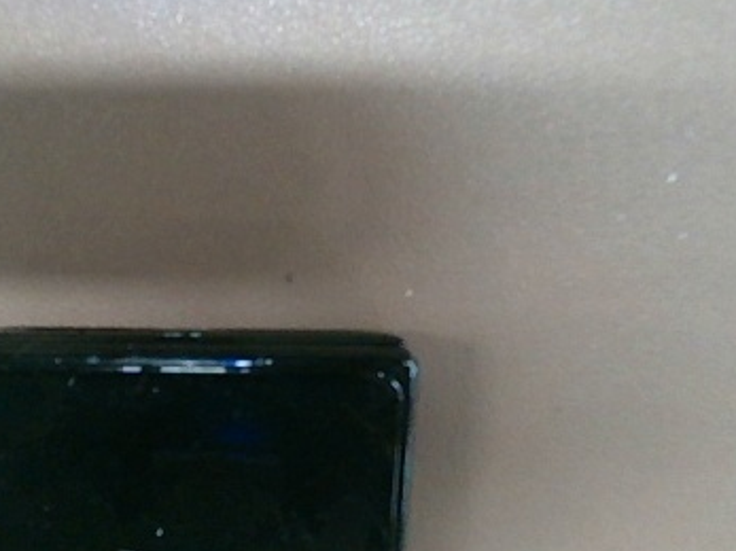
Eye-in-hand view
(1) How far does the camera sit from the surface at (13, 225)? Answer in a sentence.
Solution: It's 121 millimetres away.
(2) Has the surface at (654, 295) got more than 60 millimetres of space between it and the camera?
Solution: Yes.
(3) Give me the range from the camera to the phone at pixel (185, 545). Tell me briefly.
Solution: Looks like 125 millimetres.
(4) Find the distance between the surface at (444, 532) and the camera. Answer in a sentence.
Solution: Its depth is about 142 millimetres.
